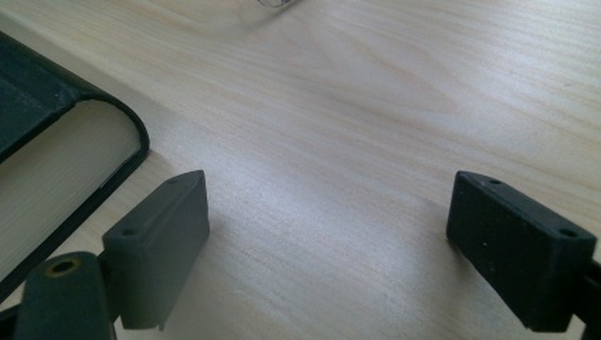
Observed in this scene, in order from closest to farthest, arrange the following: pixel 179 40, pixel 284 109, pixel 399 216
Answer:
pixel 399 216
pixel 284 109
pixel 179 40

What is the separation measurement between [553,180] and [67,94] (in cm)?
16.0

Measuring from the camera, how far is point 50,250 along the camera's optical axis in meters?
0.098

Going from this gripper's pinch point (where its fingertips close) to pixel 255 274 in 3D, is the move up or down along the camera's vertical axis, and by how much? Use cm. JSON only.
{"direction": "down", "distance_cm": 2.6}

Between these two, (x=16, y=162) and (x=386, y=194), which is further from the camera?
(x=386, y=194)

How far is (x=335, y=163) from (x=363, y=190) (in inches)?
0.57

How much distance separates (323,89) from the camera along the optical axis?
0.434 ft

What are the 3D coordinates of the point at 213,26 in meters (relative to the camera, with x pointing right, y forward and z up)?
(-0.043, 0.153, 0.071)

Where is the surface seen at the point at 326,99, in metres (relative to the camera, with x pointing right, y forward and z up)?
(0.011, 0.130, 0.029)

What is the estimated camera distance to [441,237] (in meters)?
0.102

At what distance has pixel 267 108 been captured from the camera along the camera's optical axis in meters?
0.127

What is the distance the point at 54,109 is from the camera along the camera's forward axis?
79 mm

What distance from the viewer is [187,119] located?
125mm

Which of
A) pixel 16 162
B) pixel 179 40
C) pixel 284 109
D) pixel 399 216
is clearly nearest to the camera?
pixel 16 162

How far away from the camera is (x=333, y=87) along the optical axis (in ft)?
0.437

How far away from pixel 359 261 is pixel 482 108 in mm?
85

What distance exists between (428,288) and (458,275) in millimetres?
11

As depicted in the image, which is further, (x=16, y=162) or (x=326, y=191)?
(x=326, y=191)

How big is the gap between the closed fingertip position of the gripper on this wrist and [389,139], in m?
0.033

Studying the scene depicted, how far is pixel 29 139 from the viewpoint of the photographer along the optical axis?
76 millimetres

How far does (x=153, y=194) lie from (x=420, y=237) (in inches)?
3.21

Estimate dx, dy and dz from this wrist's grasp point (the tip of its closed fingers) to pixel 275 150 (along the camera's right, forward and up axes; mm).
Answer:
(-18, 5, 14)

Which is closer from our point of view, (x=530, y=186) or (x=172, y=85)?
(x=530, y=186)

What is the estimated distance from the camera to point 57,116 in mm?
79

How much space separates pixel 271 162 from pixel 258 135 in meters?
0.013

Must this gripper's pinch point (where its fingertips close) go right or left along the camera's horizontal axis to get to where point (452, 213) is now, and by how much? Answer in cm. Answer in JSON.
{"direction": "right", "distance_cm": 3.6}

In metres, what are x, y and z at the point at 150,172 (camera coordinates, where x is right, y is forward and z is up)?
(-0.055, 0.113, -0.001)
